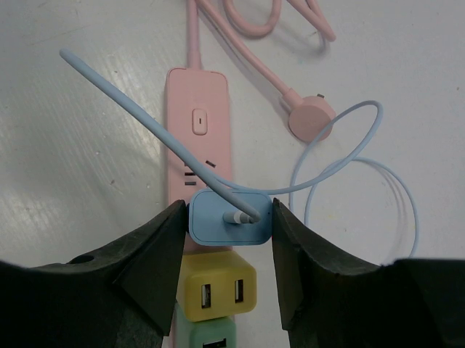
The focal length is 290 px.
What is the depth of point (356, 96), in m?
0.280
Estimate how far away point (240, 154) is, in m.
0.234
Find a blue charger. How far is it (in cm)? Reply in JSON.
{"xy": [208, 230], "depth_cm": 13.4}
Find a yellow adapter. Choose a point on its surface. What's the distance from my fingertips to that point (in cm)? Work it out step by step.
Where the fingertips would meet: at (228, 208), depth: about 14.9 cm
Yellow adapter: at (216, 284), depth: about 14.6 cm
Ahead = object depth - fingertip depth = 14.6 - 14.9 = -0.3 cm
Right of the fingertips: about -0.6 cm
Down from the fingertips: about 3.9 cm
Total distance = sqrt(ahead^2 + right^2 + down^2) = sqrt((-0.3)^2 + (-0.6)^2 + 3.9^2) = 4.0 cm
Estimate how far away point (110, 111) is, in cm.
20.2
